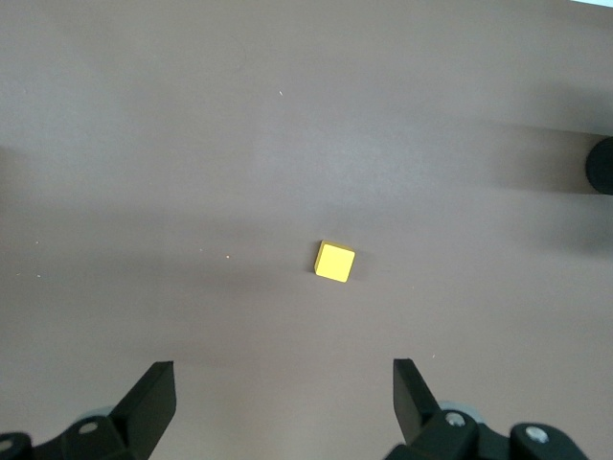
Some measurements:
My fingers vs the small bright-yellow cube: how far apart, left to right? No need to be exact. Answer: For the small bright-yellow cube: 0.06 metres to the right.
What's the camera depth reading for the small bright-yellow cube? No need to be exact. Answer: Its depth is about 0.57 metres.
